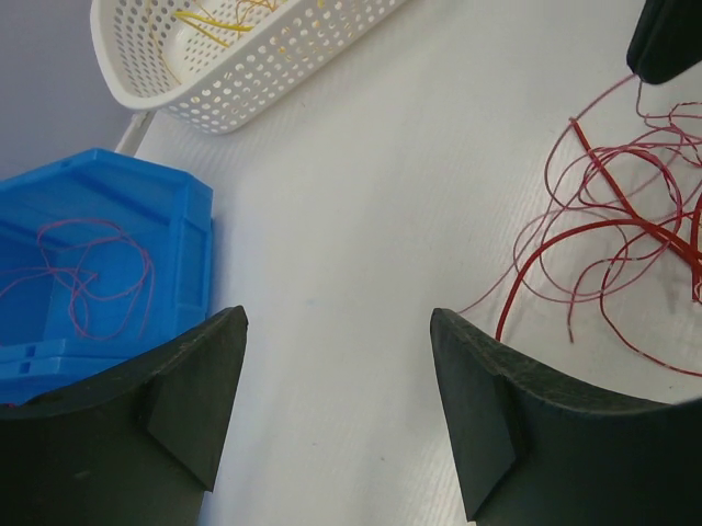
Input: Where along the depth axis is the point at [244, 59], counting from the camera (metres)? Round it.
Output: 0.34 m.
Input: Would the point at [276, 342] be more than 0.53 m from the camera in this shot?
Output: No.
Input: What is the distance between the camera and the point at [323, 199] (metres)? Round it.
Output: 0.36 m.
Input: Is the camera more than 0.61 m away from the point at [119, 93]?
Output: No.
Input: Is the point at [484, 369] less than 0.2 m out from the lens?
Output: Yes.
